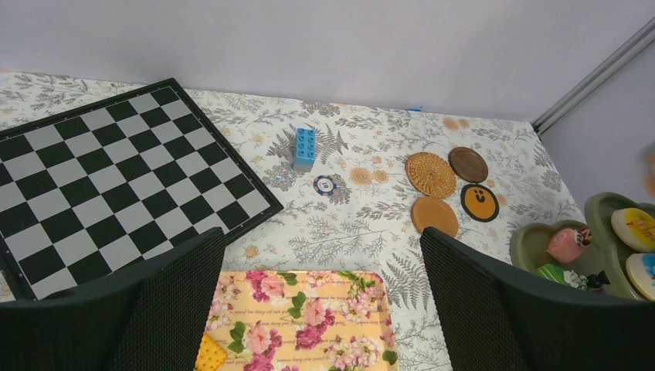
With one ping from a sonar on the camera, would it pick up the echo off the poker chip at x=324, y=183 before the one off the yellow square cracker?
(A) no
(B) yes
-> (A) no
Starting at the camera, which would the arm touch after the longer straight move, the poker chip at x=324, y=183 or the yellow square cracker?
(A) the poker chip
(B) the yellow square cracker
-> (A) the poker chip
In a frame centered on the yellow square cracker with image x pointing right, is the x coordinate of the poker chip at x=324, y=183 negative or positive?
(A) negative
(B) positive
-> (B) positive
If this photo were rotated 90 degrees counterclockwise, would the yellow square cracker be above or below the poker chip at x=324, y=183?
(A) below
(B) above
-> (A) below
